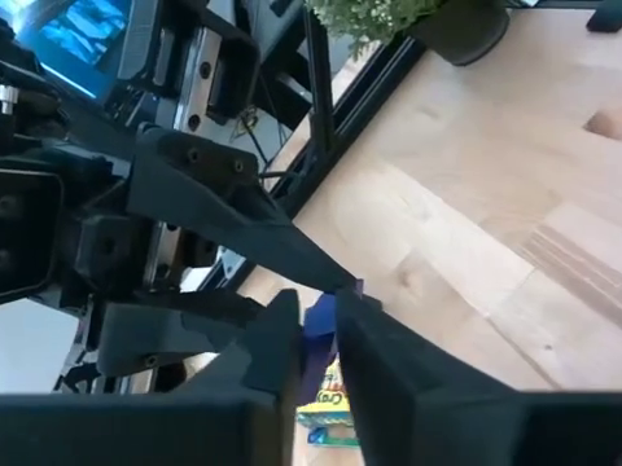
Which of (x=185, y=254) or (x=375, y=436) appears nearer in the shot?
(x=375, y=436)

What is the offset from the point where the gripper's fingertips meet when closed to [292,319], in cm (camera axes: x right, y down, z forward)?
(-0.6, -0.2, -2.3)

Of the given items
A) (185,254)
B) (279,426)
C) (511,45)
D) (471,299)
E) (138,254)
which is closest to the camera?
(279,426)

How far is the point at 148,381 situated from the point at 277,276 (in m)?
0.348

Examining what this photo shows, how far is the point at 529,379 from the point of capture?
25.4 centimetres

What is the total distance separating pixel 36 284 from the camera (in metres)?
0.145

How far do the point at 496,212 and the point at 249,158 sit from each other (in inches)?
8.84

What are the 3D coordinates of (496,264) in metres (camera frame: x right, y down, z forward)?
(0.130, 0.022, 0.305)

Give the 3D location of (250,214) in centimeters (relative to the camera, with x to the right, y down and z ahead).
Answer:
(-2.3, -0.7, 15.7)

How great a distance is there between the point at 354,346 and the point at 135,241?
10.7cm

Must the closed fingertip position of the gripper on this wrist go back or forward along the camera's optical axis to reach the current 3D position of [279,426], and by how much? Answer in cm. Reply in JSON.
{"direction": "back", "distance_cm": 4.7}

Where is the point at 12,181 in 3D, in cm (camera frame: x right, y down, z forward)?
(-9.7, -1.7, 12.9)

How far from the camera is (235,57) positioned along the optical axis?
0.585 feet

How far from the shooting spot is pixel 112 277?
0.155 metres

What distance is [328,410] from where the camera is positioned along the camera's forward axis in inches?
12.54

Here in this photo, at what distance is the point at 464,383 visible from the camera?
62 mm

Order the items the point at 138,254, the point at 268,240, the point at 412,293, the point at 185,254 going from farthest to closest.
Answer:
the point at 412,293 → the point at 185,254 → the point at 138,254 → the point at 268,240

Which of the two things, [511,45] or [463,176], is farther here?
[511,45]

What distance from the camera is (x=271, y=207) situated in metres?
0.164

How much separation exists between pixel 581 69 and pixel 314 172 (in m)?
0.294

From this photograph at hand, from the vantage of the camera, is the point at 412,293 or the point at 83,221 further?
the point at 412,293

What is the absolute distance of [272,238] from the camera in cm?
13.1

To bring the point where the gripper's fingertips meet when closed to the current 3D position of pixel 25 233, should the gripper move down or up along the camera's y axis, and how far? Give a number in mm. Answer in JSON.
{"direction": "up", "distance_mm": 20}

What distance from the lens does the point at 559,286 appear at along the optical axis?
10.47 inches

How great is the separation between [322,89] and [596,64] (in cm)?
26.8

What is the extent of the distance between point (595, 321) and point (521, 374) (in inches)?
1.98

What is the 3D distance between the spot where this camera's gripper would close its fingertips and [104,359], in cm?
8.5
